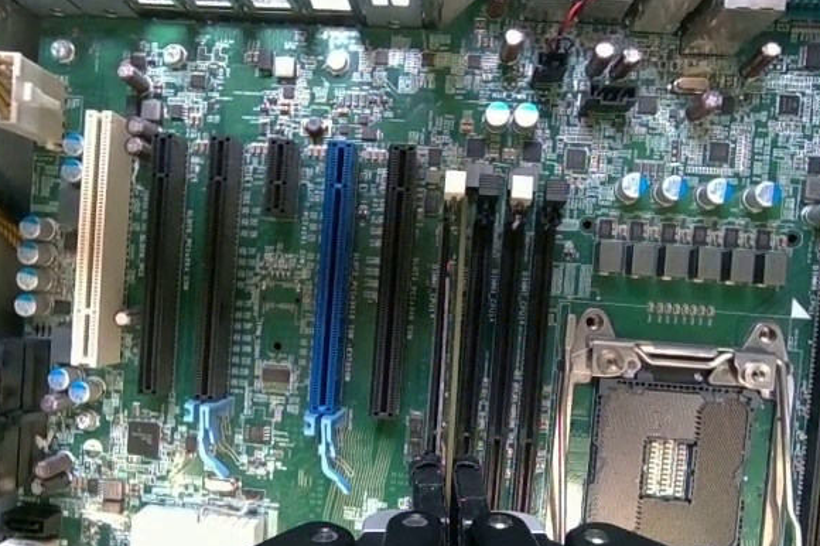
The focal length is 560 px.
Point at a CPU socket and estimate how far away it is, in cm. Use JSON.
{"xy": [676, 443], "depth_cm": 18.3}
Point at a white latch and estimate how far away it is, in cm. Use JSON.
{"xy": [455, 186], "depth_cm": 17.0}
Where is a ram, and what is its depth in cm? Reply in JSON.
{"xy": [453, 330], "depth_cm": 18.7}
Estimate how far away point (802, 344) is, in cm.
18.0
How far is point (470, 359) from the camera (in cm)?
18.6
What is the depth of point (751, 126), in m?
0.18
